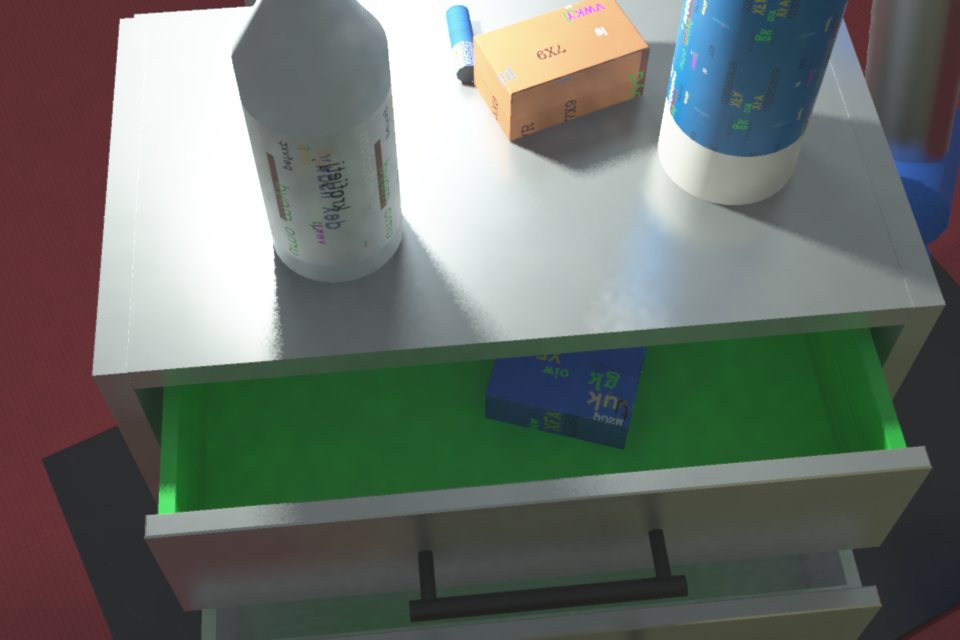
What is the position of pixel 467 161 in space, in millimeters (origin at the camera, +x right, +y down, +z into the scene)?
(-7, -88, 703)

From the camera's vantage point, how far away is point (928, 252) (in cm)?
123.7

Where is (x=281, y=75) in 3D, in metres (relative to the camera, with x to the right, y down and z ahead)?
(-0.085, -0.104, 0.543)

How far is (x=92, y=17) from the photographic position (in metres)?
2.532

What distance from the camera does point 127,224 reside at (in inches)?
26.71

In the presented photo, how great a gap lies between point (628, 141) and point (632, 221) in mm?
56

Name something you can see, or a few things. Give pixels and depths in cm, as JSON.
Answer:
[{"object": "battery", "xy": [461, 41], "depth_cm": 73.3}]

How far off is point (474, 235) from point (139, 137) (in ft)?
0.654

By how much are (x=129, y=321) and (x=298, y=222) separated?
0.105 metres

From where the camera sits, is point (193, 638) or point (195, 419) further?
point (193, 638)

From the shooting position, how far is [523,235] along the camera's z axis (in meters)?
0.675

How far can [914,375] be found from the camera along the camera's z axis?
1200 millimetres

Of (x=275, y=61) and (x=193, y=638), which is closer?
(x=275, y=61)

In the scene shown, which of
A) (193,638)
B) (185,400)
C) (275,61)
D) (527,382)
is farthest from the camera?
(193,638)

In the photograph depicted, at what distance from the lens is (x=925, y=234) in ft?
3.652

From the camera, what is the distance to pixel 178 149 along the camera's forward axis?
707 mm

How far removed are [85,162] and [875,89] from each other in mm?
1667

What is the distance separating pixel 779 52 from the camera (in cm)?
59.1
